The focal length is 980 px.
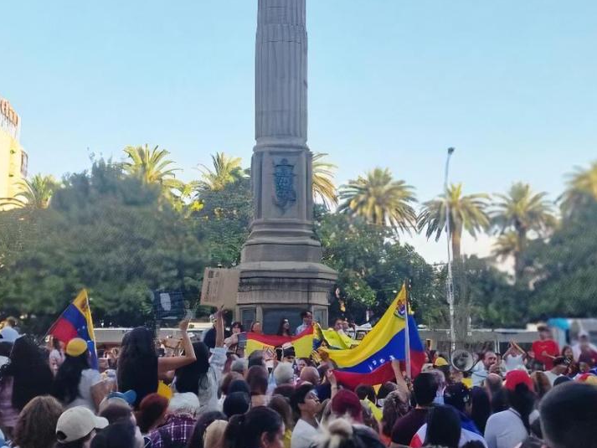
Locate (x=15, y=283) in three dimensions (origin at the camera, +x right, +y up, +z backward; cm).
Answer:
(-1396, -292, -4846)

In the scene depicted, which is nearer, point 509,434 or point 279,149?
point 509,434

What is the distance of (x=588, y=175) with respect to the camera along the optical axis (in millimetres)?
2829

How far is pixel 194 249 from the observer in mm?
49638

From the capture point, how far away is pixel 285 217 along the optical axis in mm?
28216

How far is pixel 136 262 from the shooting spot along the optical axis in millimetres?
47803

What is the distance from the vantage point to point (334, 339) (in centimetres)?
1744

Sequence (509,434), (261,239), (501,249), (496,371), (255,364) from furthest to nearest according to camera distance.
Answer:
(261,239)
(496,371)
(255,364)
(509,434)
(501,249)

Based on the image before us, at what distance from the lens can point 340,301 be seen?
166 ft

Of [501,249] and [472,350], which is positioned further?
[472,350]

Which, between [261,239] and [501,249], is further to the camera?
[261,239]

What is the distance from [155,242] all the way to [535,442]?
4451 cm

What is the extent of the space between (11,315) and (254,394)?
1746 inches

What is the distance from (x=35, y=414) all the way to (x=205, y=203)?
50267 millimetres

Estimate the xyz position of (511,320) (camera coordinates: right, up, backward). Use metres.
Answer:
(0.90, -0.41, -4.22)

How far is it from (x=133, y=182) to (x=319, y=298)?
1031 inches

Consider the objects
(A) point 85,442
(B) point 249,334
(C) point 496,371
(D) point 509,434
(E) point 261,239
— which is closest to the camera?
(A) point 85,442

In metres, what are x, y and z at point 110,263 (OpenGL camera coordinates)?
(-9.04, -1.87, -47.16)

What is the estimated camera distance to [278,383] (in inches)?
429

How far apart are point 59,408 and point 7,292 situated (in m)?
44.2

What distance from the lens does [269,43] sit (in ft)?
94.4

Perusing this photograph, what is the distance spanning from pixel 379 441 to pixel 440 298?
39.2 metres

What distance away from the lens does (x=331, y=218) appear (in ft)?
179
